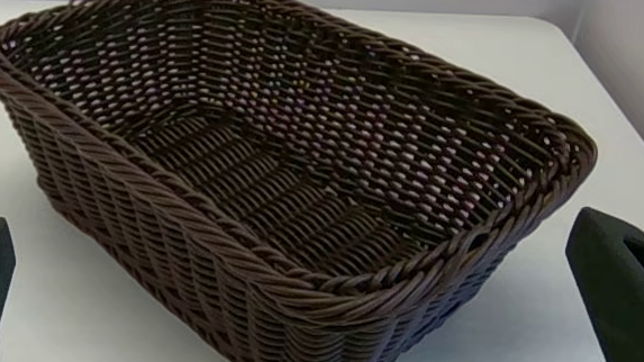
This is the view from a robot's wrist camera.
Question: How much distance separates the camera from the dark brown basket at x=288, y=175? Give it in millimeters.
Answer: 511 mm

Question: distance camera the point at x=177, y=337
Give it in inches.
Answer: 15.3 in

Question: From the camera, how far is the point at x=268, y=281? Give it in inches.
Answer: 11.5 in

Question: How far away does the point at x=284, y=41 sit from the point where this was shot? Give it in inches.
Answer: 20.7 in

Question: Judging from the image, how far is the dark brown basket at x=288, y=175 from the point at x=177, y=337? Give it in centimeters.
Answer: 16.1 cm

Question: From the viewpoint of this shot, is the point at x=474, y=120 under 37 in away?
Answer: yes

